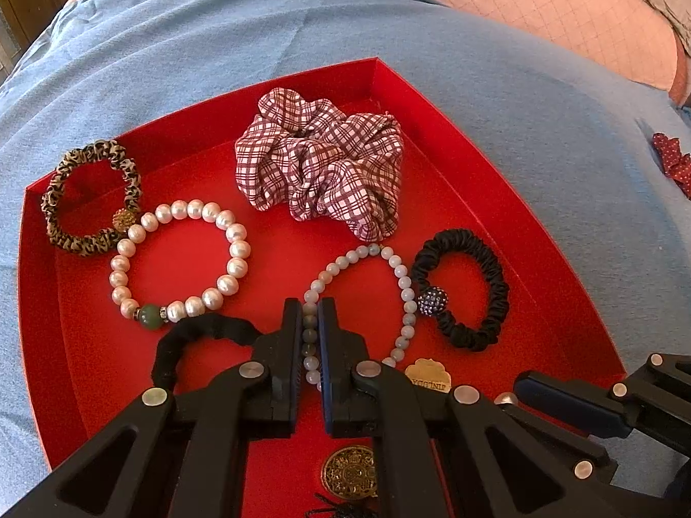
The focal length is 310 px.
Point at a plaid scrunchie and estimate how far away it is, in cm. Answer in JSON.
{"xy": [323, 161], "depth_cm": 13.2}
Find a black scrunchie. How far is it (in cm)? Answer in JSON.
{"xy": [466, 293], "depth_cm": 13.5}
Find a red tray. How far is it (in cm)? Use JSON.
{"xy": [57, 345], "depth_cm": 10.9}
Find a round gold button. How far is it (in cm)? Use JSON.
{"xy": [349, 472], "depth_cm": 9.1}
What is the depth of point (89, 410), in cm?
10.0
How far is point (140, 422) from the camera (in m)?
0.055
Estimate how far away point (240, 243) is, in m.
0.140
